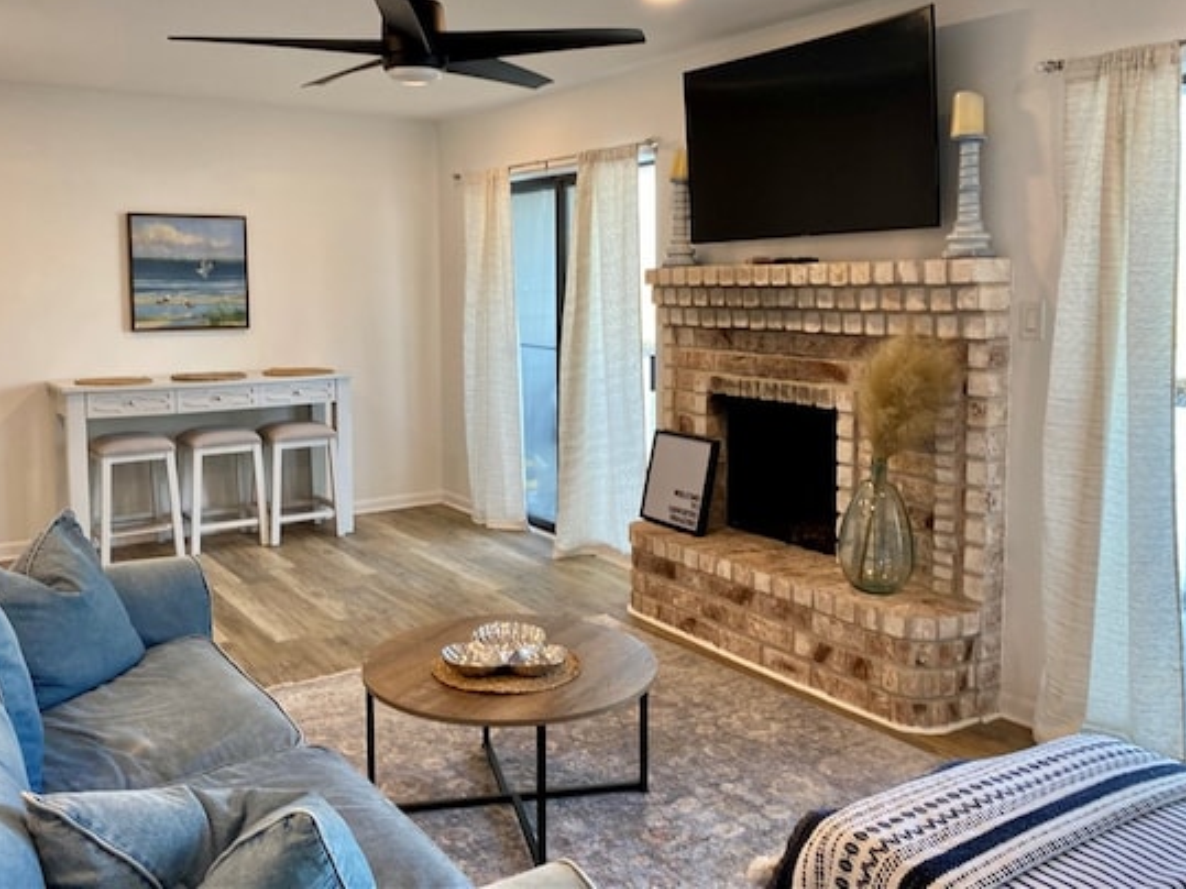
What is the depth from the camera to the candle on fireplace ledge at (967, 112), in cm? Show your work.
Edge pixels: (967, 90), (967, 139)
True size across the view ≈ 15.9 cm
Apparent size = 139 - 90 = 49 px
Focal length ≈ 1000 px
Distance = focal length * true size / apparent size = 1000 * 15.9 / 49 = 324.5 cm
